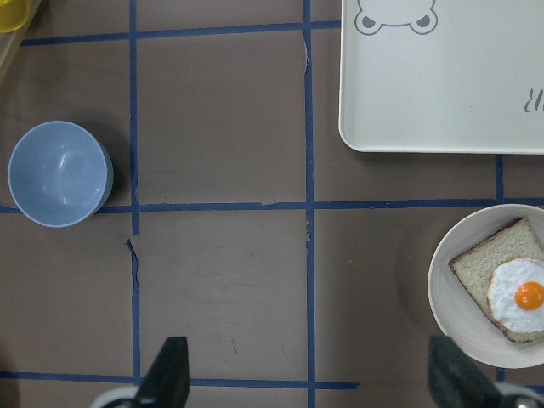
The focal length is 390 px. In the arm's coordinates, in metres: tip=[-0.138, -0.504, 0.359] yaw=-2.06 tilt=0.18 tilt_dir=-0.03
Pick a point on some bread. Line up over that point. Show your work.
Bread: at (514, 241)
Where the gripper would land: (308, 260)
Offset right in the image ≈ 0.252 m
Offset up in the image ≈ 0.021 m
Image right, in the arm's axes = (cos(yaw), sin(yaw)) = (cos(-2.06), sin(-2.06)) = (-0.470, -0.883)
Image up, in the arm's axes = (-sin(yaw), cos(yaw)) = (0.883, -0.470)
Move = offset right × image right + offset up × image up = 0.252 × (-0.470, -0.883) + 0.021 × (0.883, -0.470) = (-0.100, -0.232) m
New position = tip + move = (-0.138, -0.504) + (-0.100, -0.232) = (-0.238, -0.736) m
Length of the move = √((-0.100)² + (-0.232)²) = 0.253 m
Lined up already (within 0.02 m)? 0.253 ≥ 0.02, so no
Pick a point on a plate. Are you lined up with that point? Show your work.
Plate: at (457, 314)
Where the gripper would land: (308, 260)
Offset right in the image ≈ 0.188 m
Offset up in the image ≈ -0.072 m
Image right, in the arm's axes = (cos(yaw), sin(yaw)) = (cos(-2.06), sin(-2.06)) = (-0.470, -0.883)
Image up, in the arm's axes = (-sin(yaw), cos(yaw)) = (0.883, -0.470)
Move = offset right × image right + offset up × image up = 0.188 × (-0.470, -0.883) + (-0.072) × (0.883, -0.470) = (-0.152, -0.132) m
New position = tip + move = (-0.138, -0.504) + (-0.152, -0.132) = (-0.290, -0.636) m
Length of the move = √((-0.152)² + (-0.132)²) = 0.201 m
Lined up (within 0.02 m)? 0.201 ≥ 0.02, so no
